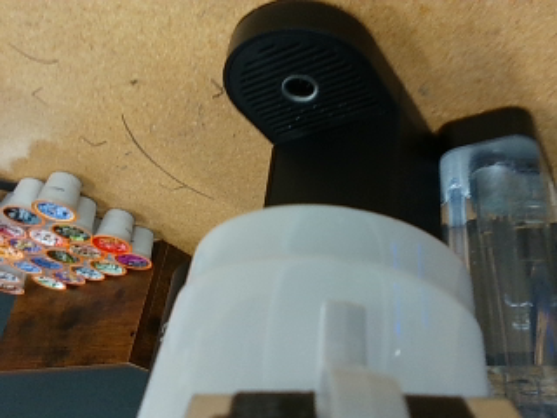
What is the Euclidean distance between the surface at x=145, y=194 and the surface at x=523, y=32?
Options: 0.227 meters | 0.437 meters | 0.061 meters | 0.118 meters
-> 0.437 meters
Depth comparison between the surface at x=145, y=194 and the surface at x=20, y=357: which is farther?
Options: the surface at x=145, y=194 | the surface at x=20, y=357
-> the surface at x=20, y=357
Verify: the surface at x=523, y=32 has smaller depth from the camera than the surface at x=96, y=77.
Options: No | Yes
-> Yes
Could you estimate how much farther the surface at x=157, y=192 is from the camera than the surface at x=451, y=180?
Options: 0.348 meters | 0.093 meters | 0.674 meters | 0.180 meters
-> 0.180 meters
Give me the depth of the surface at x=402, y=126.
Options: 0.206 meters | 0.104 meters | 0.409 meters | 0.052 meters
-> 0.409 meters
